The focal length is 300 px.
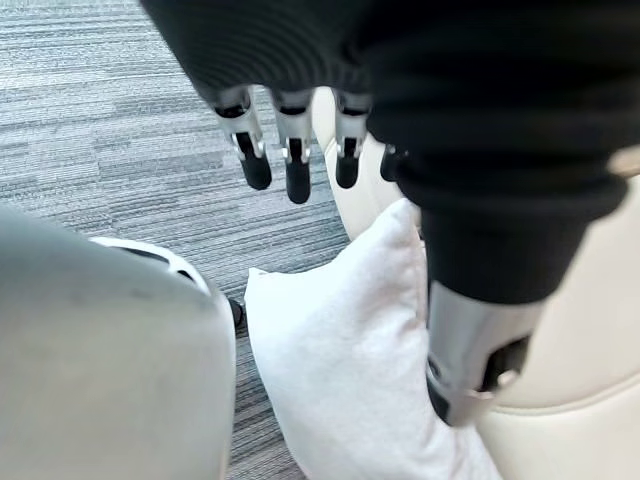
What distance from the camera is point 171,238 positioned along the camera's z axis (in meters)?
0.549

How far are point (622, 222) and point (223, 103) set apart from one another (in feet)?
1.354

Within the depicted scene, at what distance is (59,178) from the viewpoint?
51.4cm

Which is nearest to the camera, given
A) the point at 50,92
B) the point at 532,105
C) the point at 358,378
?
the point at 532,105

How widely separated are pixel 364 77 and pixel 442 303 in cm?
5.2

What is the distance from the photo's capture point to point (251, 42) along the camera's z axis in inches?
2.45

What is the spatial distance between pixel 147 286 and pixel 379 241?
18.4cm

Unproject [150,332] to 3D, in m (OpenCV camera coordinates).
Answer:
(-0.091, 0.043, 0.155)

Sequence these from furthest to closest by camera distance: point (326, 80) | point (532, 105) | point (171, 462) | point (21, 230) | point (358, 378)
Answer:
point (358, 378) → point (171, 462) → point (21, 230) → point (326, 80) → point (532, 105)

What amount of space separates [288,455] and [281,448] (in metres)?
0.017

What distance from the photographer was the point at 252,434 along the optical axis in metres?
0.521

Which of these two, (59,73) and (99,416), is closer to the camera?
(99,416)

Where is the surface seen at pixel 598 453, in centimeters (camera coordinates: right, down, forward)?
(25.6, 19.5, 28.5)

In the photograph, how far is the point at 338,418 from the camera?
31.3 cm

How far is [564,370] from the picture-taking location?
29.1cm

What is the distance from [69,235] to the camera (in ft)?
0.458

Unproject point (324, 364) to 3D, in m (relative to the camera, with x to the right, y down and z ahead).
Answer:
(-0.004, 0.118, 0.308)

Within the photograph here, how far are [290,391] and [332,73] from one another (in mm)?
355

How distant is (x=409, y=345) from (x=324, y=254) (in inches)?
14.71

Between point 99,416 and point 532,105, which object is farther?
point 99,416

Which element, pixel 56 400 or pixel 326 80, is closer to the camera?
pixel 326 80

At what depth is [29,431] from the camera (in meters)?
0.114

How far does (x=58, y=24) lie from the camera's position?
0.553 meters
